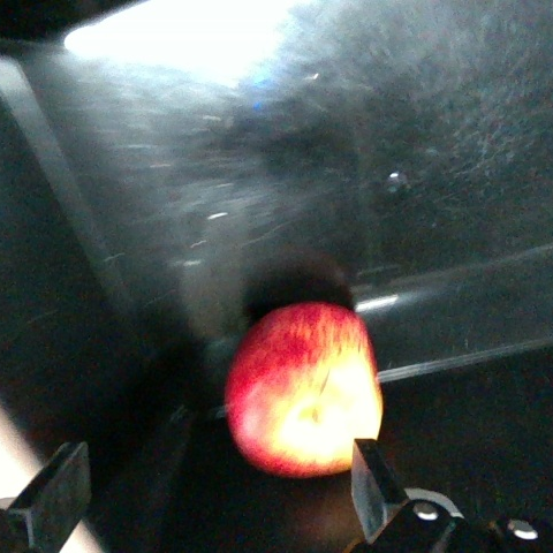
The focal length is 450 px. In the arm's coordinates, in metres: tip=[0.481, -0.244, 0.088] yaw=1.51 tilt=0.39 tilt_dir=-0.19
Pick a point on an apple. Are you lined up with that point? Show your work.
Apple: pixel (302, 391)
Where the gripper would land: (235, 357)
Gap right in the picture ≈ 0.031 m
Gap up in the picture ≈ 0.000 m
Picture right, in the arm's axes = (cos(yaw), sin(yaw)) = (cos(1.51), sin(1.51)) = (0.061, 0.998)
Picture up, in the arm's axes = (-sin(yaw), cos(yaw)) = (-0.998, 0.061)
Move = gap right × picture right + gap up × picture up = 0.031 × (0.061, 0.998) + 0.000 × (-0.998, 0.061) = (0.002, 0.031) m
Target = tip + move = (0.481, -0.244) + (0.002, 0.031) = (0.483, -0.213) m
Distance to move = √(0.002² + 0.031²) = 0.031 m
Lined up (within 0.02 m)? 0.031 ≥ 0.02, so no
